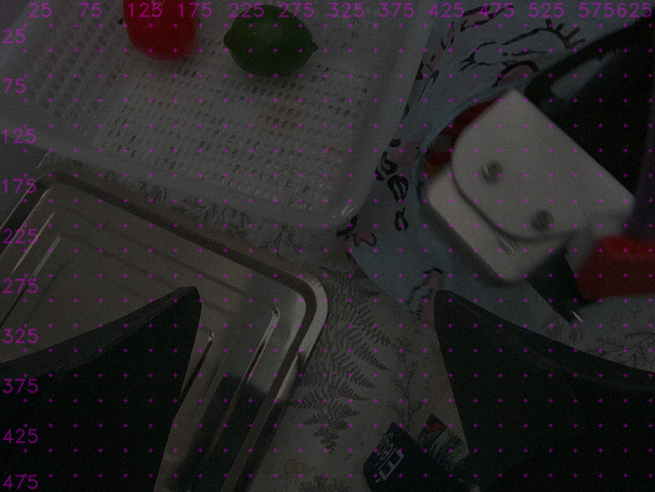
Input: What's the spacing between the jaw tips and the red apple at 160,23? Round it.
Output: 0.38 metres
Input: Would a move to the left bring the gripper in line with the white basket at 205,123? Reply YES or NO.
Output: YES
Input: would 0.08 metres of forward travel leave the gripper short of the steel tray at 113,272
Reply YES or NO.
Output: YES
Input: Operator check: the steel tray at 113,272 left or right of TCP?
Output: left
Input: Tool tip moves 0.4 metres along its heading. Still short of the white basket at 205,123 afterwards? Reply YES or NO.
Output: NO
